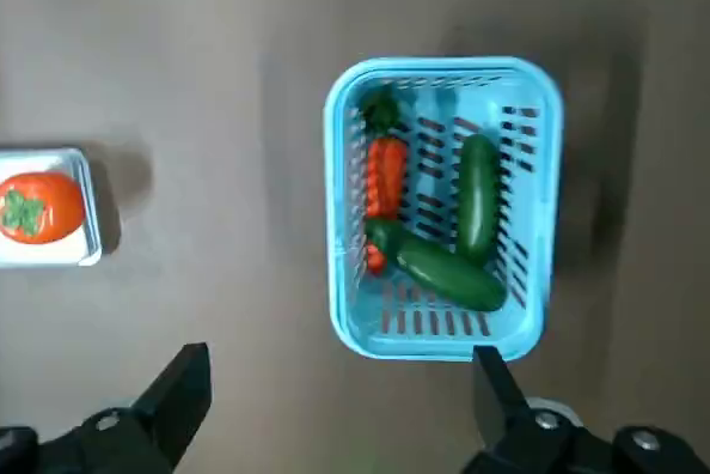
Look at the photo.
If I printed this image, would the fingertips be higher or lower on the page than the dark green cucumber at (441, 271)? Lower
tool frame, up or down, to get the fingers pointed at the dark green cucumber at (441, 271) Down
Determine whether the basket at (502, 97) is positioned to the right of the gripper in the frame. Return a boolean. True
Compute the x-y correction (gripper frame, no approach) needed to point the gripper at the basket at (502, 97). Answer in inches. Right 6.0 in, up 4.4 in
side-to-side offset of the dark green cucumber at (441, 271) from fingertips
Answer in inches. Right 3.3 in
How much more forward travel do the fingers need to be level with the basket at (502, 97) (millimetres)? 364 mm
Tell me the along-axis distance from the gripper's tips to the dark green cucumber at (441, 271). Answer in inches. 12.9 in
